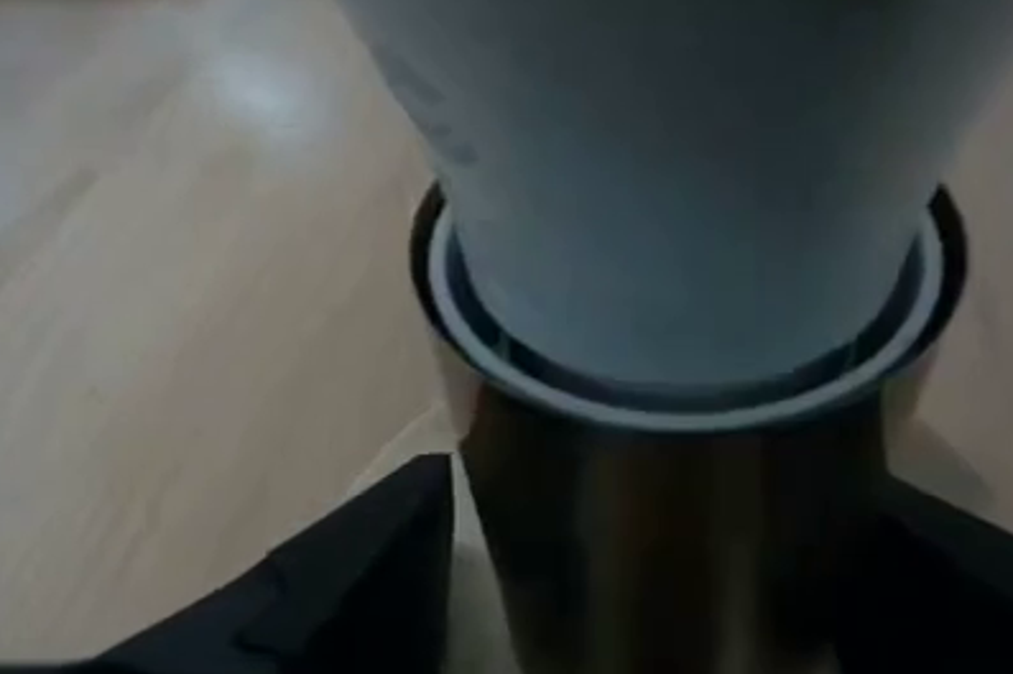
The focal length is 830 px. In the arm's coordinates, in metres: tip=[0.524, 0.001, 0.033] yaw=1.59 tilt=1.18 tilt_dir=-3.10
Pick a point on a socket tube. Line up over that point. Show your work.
Socket tube: at (657, 573)
Spot straight below the gripper: (634, 598)
Offset right in the image ≈ 0.001 m
Offset up in the image ≈ -0.026 m (measured parallel to the ground, though from here the point appears above the landing spot)
Image right, in the arm's axes = (cos(yaw), sin(yaw)) = (cos(1.59), sin(1.59)) = (-0.019, 1.000)
Image up, in the arm's axes = (-sin(yaw), cos(yaw)) = (-1.000, -0.019)
Move = offset right * image right + offset up * image up = 0.001 * (-0.019, 1.000) + (-0.026) * (-1.000, -0.019) = (0.026, 0.001) m
Goal = tip + move = (0.524, 0.001) + (0.026, 0.001) = (0.550, 0.002) m
Length of the move = sqrt(0.026^2 + 0.001^2) = 0.026 m
Lined up already (within 0.02 m)? 0.026 >= 0.02, so no
